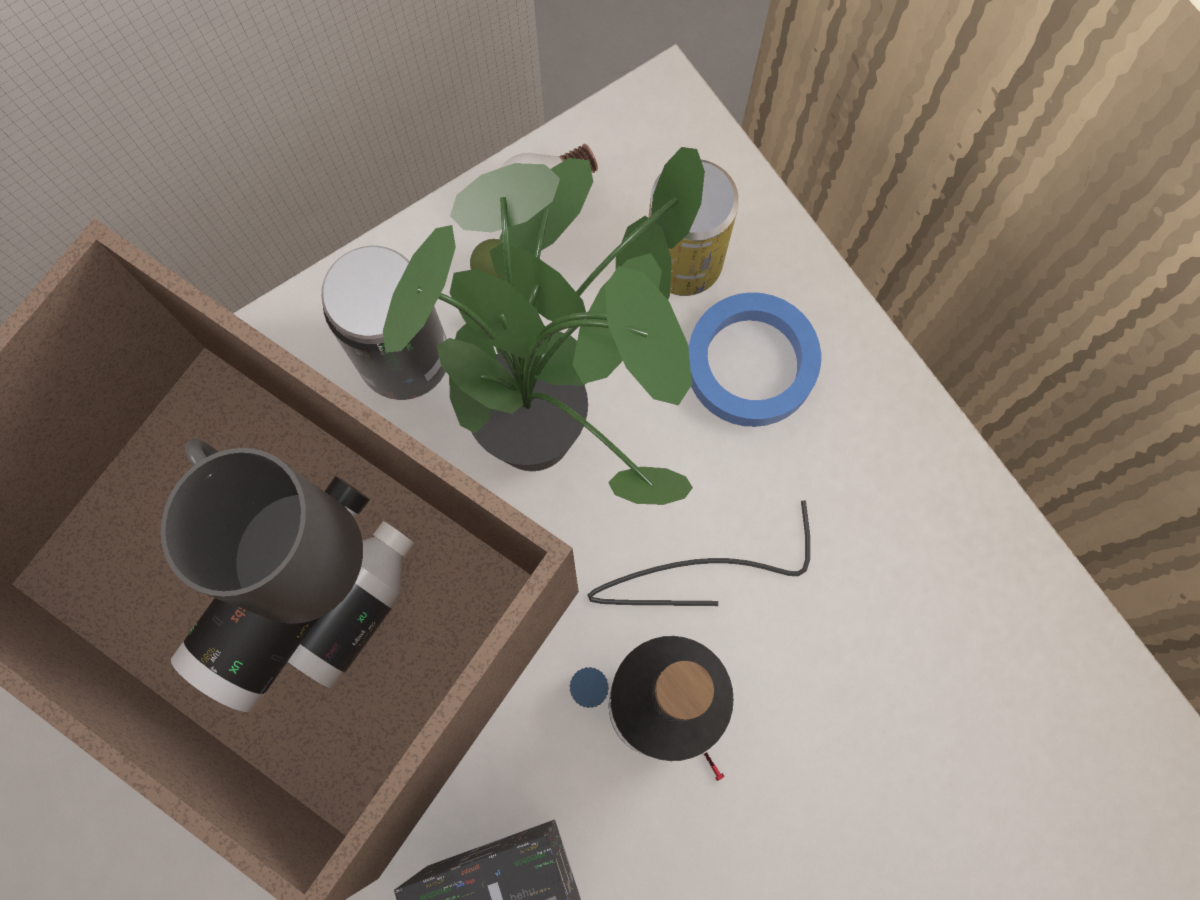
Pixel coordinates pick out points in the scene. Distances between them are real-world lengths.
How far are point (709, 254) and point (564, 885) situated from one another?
1.532ft

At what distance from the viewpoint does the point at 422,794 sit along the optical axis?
31.51 inches

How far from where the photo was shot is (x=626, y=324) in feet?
2.104

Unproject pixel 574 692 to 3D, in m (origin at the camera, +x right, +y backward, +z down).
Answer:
(-0.019, -0.889, 0.182)

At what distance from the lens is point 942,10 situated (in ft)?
2.918

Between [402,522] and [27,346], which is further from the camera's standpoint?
[402,522]

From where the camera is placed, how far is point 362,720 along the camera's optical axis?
35.67 inches

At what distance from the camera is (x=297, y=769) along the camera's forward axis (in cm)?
89.7

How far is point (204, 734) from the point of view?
88.7 cm

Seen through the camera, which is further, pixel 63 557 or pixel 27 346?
pixel 63 557

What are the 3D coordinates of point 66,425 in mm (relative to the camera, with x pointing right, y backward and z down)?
(-390, -865, -18)

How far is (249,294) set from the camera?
5.111ft

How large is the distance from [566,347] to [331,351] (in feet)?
0.832

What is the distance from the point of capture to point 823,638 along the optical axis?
36.37 inches

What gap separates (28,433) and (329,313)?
22.7 centimetres

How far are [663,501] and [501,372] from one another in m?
0.182

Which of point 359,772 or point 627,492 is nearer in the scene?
point 627,492

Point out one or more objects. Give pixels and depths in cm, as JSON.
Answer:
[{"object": "jar", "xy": [363, 318], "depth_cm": 82.8}]
